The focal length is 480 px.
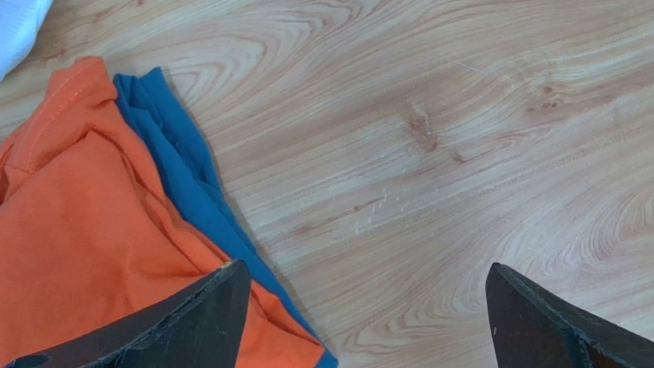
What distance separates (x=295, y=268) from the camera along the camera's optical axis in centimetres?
32.1

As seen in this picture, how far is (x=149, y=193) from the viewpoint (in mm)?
280

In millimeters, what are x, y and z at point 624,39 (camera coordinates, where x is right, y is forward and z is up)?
(207, 324, 101)

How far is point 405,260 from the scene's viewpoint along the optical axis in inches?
12.48

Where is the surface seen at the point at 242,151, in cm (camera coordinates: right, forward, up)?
(-5.6, 33.2, 2.1)

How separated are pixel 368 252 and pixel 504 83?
14.8 cm

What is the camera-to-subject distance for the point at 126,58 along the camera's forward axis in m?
0.345

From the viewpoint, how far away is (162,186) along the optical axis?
0.295 metres

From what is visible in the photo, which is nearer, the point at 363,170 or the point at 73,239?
the point at 73,239

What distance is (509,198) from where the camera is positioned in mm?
317

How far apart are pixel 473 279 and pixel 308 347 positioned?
0.118 m

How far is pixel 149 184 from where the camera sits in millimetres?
284

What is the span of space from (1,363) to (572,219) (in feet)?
1.160

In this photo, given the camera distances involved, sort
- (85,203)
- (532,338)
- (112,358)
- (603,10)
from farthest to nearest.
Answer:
(603,10) → (85,203) → (532,338) → (112,358)

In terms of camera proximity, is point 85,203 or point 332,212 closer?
point 85,203

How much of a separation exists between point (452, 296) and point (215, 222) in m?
0.160

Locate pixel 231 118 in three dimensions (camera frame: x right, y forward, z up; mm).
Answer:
(-63, 336, 43)

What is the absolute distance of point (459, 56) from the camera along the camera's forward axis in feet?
1.084

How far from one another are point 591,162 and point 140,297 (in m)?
0.298

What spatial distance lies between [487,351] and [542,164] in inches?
5.18

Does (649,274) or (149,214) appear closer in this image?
(149,214)

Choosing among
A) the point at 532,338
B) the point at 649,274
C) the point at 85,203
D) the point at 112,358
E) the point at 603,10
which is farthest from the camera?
the point at 603,10

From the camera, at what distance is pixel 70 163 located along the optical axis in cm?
26.8
